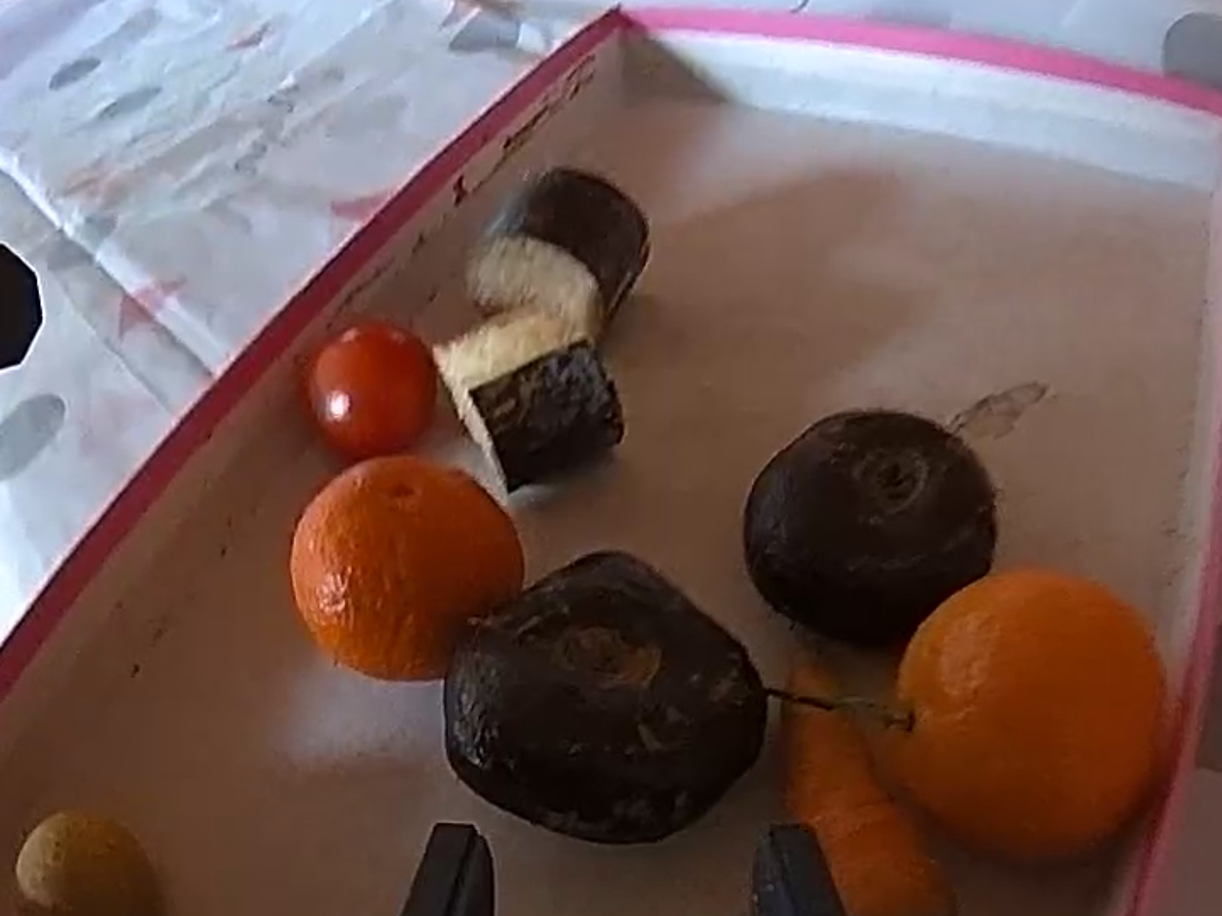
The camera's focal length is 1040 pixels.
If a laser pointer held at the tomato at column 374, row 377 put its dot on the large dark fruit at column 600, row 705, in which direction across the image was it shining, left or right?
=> right
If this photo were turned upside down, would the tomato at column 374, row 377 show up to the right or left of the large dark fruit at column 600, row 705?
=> right
